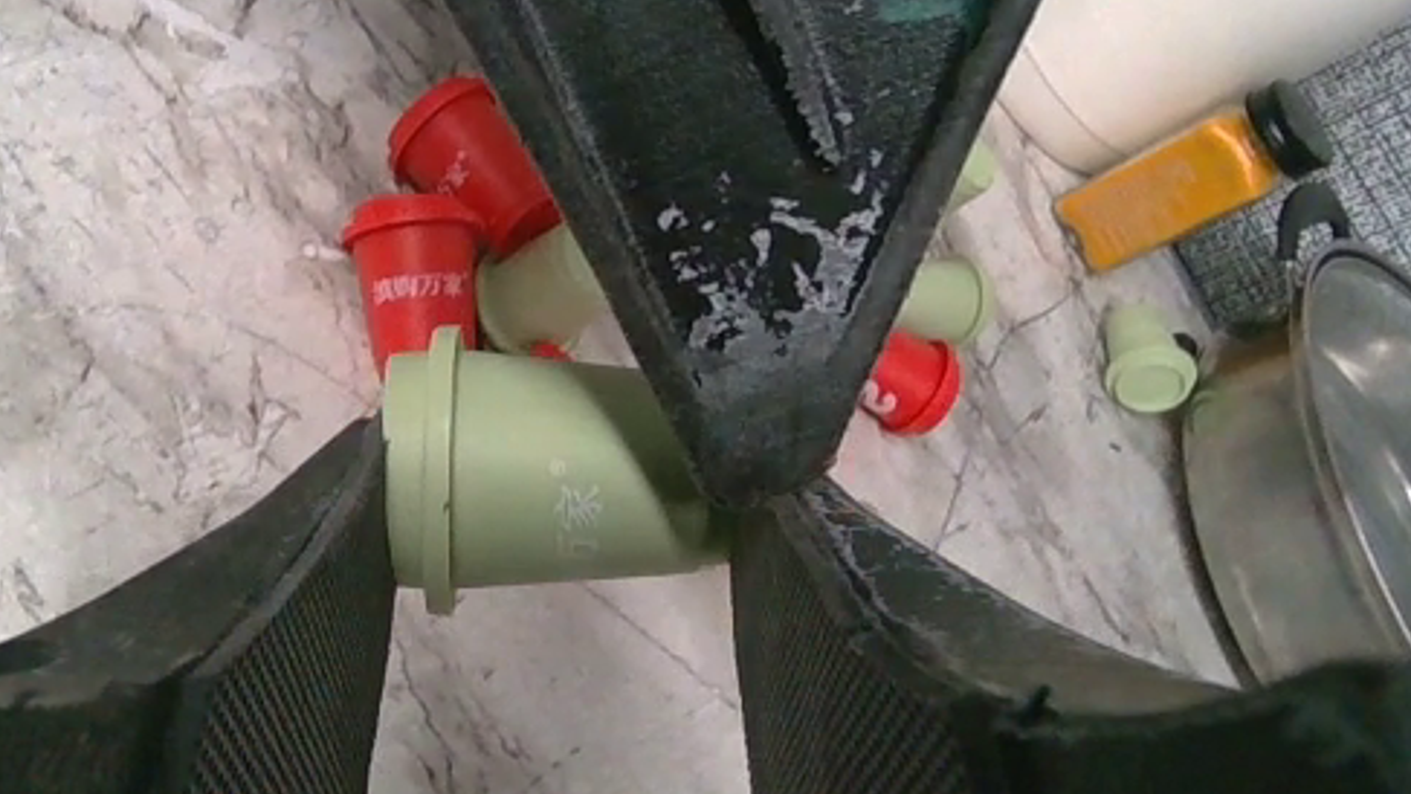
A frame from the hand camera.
compared to the orange bottle near column 1244, row 152, the red pod near column 456, row 149 is more to the left in this shot.
Along the camera's depth axis, the red pod near column 456, row 149 relative to the orange bottle near column 1244, row 152 is closer.
